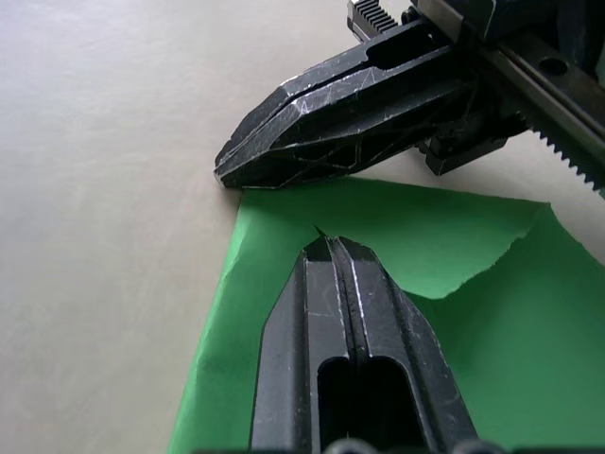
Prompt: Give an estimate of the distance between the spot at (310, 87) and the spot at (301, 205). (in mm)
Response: 32 mm

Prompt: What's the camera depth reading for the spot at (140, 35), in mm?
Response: 145 mm

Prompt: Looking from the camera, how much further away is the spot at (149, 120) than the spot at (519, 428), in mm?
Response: 39 mm

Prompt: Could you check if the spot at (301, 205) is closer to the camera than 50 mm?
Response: no

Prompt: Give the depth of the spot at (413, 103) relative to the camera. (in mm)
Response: 97 mm

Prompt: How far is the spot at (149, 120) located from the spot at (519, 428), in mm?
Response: 132 mm

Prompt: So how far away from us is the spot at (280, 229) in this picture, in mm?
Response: 100 mm

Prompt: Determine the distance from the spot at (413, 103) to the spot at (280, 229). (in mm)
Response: 48 mm

